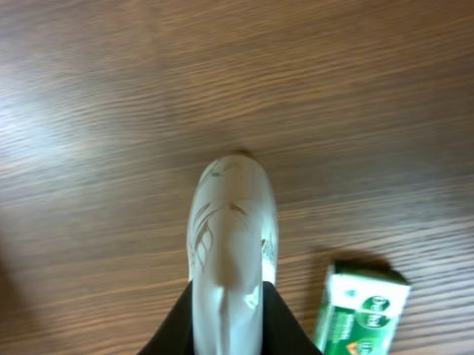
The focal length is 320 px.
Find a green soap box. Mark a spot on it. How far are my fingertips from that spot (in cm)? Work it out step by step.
Where the fingertips would meet: pixel (237, 294), depth ≈ 9.5 cm
Green soap box: pixel (364, 299), depth ≈ 23.6 cm
Forward = object depth − fingertip depth = 23.6 − 9.5 = 14.1 cm
Right of the fingertips ≈ 9.4 cm
Down from the fingertips ≈ 5.6 cm
Distance = √(forward² + right² + down²) = √(14.1² + 9.4² + 5.6²) = 17.8 cm
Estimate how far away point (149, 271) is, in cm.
27.2
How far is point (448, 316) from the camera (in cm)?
26.4
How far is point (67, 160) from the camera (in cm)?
25.4
